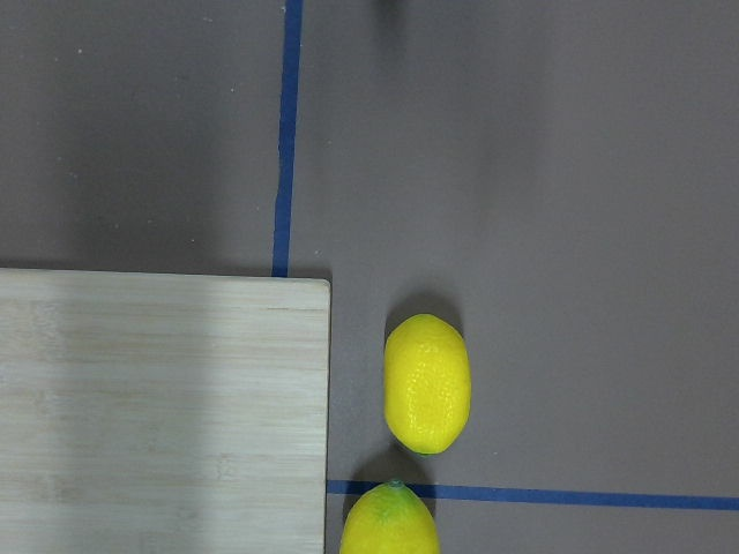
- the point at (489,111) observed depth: 327 mm
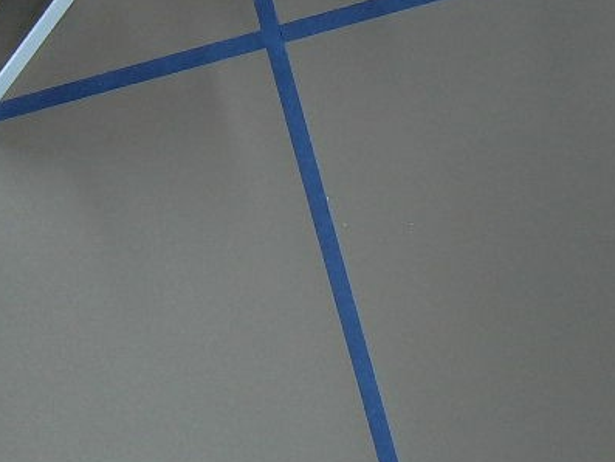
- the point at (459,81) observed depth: 376 mm
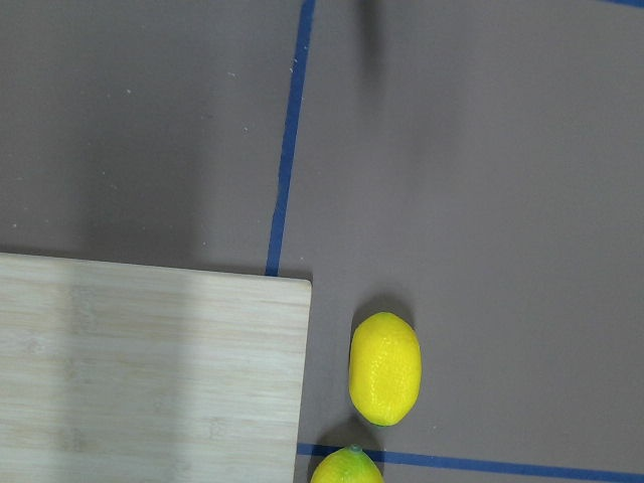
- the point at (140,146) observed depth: 355 mm
